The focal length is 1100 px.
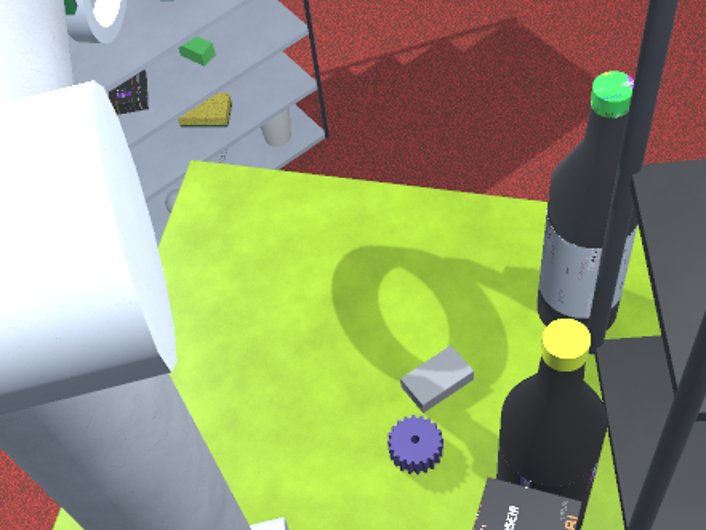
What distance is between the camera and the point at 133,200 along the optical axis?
390mm

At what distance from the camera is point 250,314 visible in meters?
1.10

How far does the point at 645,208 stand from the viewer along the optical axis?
80.9 centimetres

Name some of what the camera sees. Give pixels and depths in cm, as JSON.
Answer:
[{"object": "block", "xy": [437, 378], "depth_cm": 102.5}, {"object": "gear", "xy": [415, 444], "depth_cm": 98.4}]

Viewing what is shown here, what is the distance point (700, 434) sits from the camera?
978 mm

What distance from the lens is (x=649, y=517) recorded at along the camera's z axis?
84.2 cm

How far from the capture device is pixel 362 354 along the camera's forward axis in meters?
1.07
